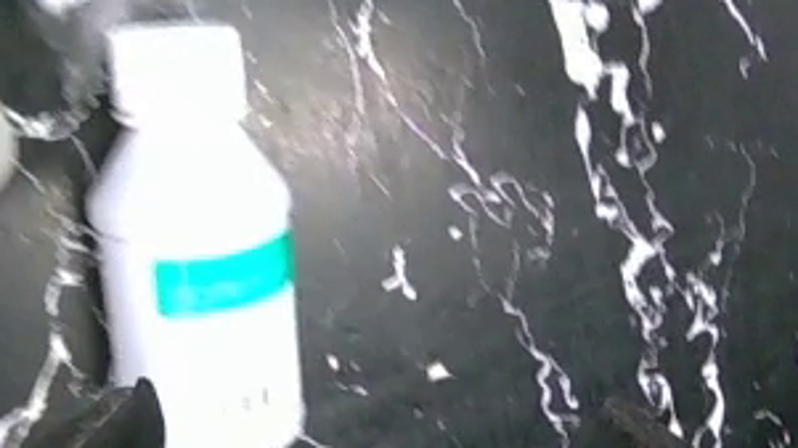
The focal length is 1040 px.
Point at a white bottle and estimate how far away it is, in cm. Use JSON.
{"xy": [192, 205], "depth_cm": 22.4}
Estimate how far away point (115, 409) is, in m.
0.130
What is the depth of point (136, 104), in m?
0.222
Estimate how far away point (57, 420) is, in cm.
27.1
